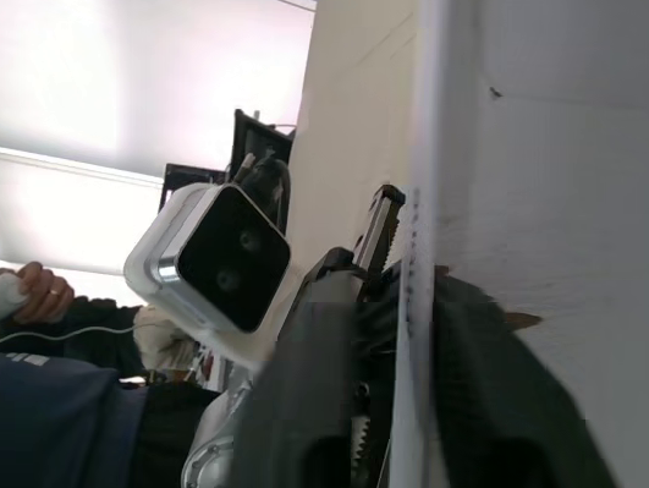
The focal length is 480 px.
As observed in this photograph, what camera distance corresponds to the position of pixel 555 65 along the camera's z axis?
116 mm

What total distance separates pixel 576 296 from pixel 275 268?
110 mm

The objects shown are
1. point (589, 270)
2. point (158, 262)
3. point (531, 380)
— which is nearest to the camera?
point (531, 380)

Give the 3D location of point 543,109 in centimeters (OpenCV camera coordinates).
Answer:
(5.4, -3.3, 11.5)

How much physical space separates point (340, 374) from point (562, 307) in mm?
66

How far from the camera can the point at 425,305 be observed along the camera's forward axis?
0.081 metres

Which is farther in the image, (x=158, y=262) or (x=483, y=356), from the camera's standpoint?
(x=158, y=262)

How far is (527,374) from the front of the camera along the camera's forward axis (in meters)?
0.066

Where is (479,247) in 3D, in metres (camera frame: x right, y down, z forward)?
(0.036, 0.001, 0.110)

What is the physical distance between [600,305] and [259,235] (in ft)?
0.379

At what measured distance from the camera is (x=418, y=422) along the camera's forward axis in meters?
0.081

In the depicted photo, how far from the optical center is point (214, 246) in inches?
6.58

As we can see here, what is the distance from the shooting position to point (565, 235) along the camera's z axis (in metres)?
0.111

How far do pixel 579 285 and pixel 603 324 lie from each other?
0.011 metres

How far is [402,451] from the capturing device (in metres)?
0.084

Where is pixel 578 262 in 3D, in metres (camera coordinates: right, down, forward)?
(0.060, 0.004, 0.111)

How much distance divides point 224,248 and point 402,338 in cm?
10.1

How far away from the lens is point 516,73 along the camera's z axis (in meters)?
0.115

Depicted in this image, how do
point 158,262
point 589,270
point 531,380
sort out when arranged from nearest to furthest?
point 531,380
point 589,270
point 158,262

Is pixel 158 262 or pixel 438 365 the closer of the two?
pixel 438 365

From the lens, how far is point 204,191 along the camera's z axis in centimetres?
17.3
